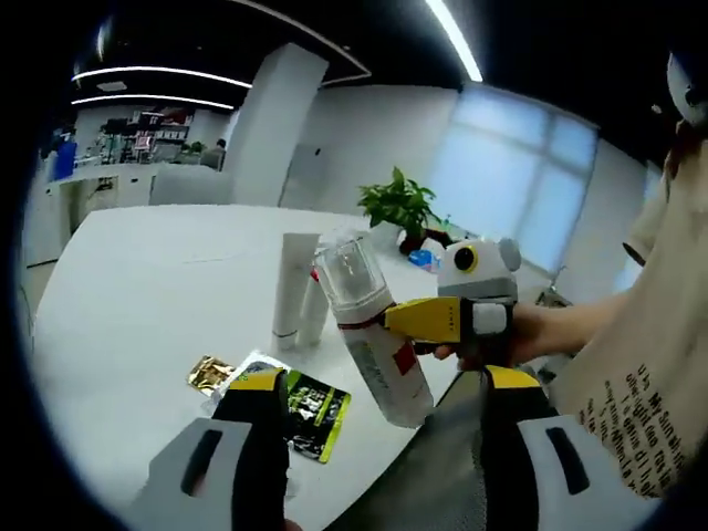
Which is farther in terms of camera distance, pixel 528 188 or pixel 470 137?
pixel 470 137

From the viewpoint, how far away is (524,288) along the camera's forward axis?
1.925 metres

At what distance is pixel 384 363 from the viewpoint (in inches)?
4.51

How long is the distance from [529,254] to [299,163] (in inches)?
130.87

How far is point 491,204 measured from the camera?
79.24 inches

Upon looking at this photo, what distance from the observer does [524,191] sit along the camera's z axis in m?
1.817

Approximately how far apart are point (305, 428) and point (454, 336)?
0.728 ft

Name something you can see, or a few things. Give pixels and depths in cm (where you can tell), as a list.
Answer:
- small gold packet (208, 374): 22.6 cm
- green potted plant (401, 205): 102.8 cm
- tall white tube (293, 281): 29.3 cm
- white round table (145, 278)

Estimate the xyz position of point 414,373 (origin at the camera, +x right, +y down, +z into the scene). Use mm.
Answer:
(21, 58, 123)

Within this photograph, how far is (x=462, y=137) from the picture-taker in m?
2.047

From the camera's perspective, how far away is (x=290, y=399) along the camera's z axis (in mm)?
252

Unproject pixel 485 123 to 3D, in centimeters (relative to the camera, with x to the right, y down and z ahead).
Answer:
(113.0, -155.0, 189.5)

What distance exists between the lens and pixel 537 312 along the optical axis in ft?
0.663

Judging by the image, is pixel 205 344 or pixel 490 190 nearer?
pixel 205 344

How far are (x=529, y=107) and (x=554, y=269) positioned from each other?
169.9 cm

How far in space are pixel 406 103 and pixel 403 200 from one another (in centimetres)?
213.9

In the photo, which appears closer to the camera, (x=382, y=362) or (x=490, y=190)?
(x=382, y=362)

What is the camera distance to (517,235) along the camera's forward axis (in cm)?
192.0
